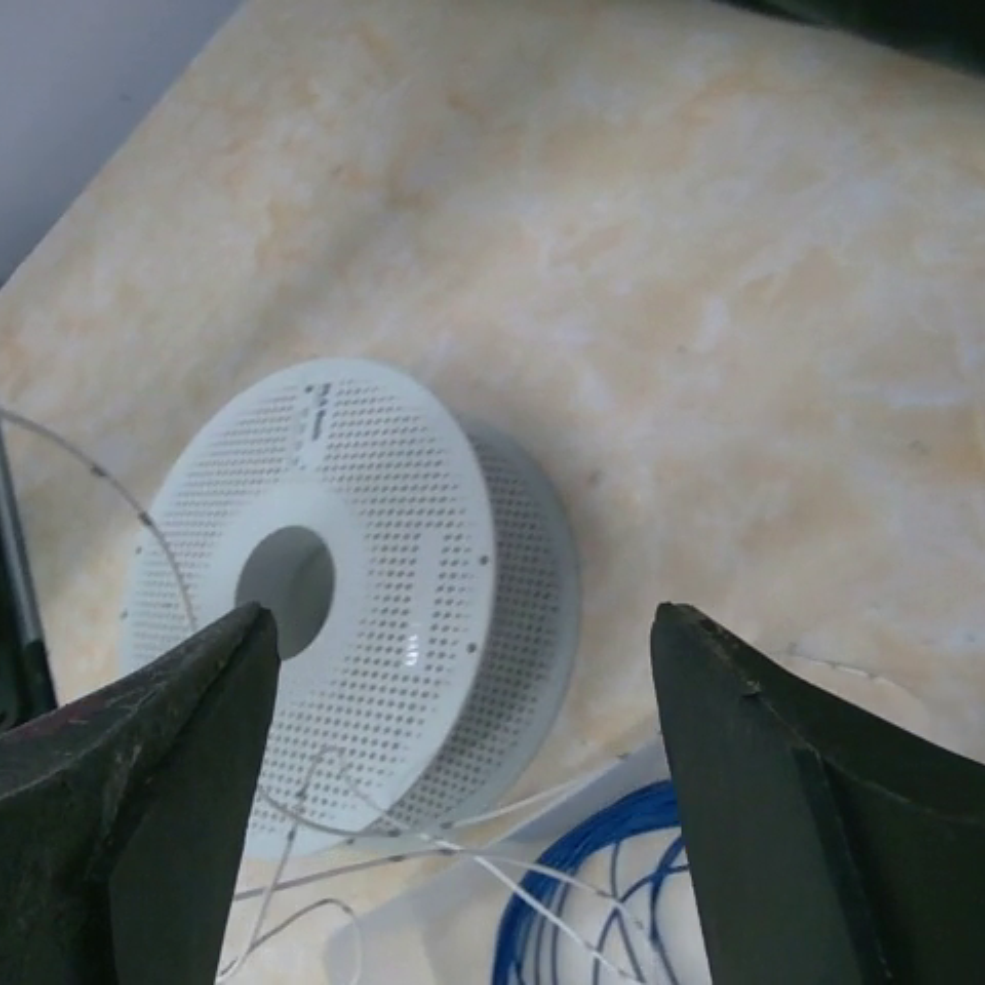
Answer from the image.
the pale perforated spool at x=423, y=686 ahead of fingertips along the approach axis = 7 cm
